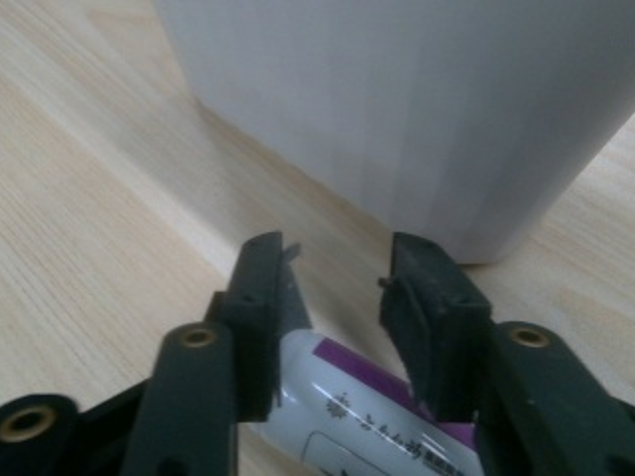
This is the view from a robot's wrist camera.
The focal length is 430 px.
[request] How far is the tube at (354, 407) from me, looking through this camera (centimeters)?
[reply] I'd say 9.5 cm.
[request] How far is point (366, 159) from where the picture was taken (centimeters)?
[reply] It's 12.4 cm away.
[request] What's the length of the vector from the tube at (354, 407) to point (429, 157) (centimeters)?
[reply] 6.0 cm or so.
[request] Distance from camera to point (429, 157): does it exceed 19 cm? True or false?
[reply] False
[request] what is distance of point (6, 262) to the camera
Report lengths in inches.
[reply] Depth: 5.8 in.
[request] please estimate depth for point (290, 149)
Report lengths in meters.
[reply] Somewhere near 0.151 m.
